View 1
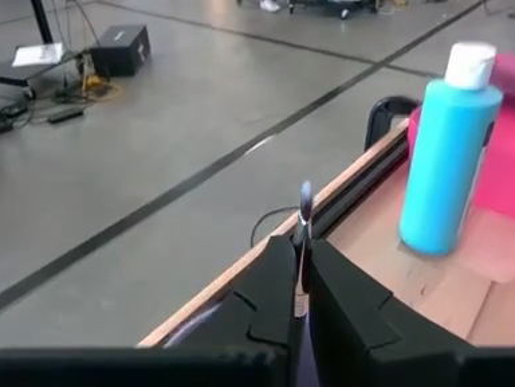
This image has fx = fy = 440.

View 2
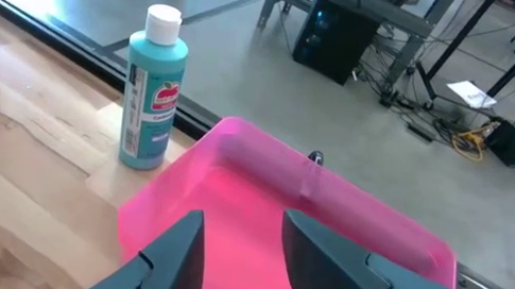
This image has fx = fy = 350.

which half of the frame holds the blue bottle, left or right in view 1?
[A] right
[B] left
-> A
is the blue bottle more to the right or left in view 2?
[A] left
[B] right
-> A
